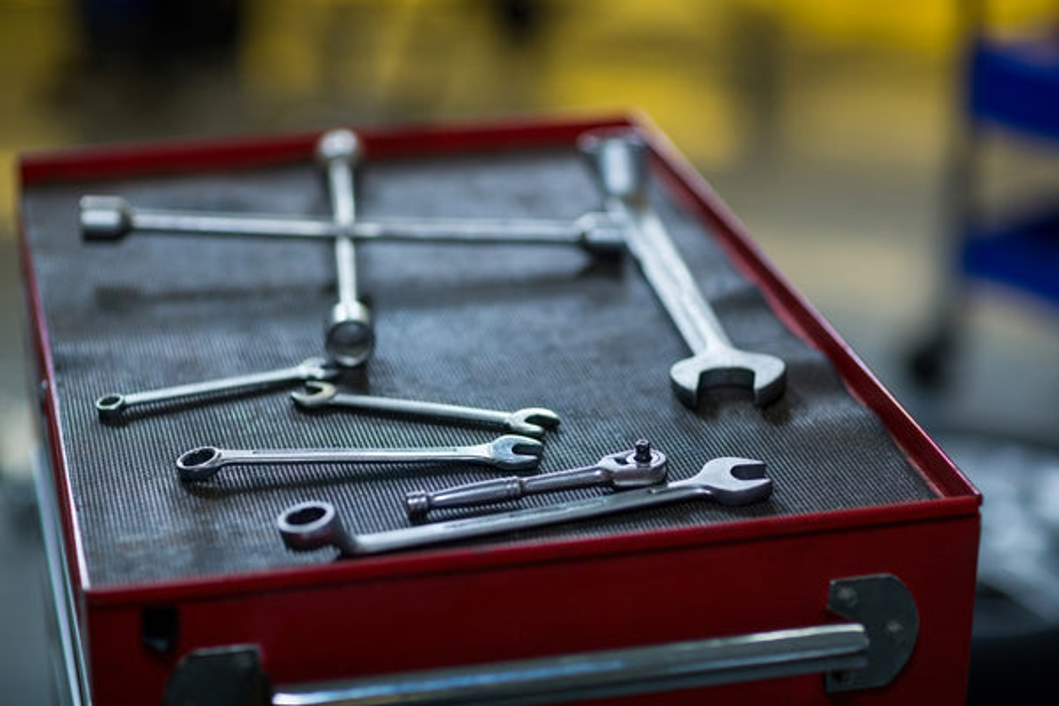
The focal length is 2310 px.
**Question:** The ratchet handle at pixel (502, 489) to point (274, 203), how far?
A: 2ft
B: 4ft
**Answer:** A: 2ft

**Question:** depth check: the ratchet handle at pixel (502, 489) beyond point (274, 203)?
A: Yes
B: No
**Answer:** B: No

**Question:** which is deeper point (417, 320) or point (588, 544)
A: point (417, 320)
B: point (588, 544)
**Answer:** A: point (417, 320)

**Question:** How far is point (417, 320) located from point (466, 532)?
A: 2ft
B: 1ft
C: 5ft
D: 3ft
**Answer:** B: 1ft

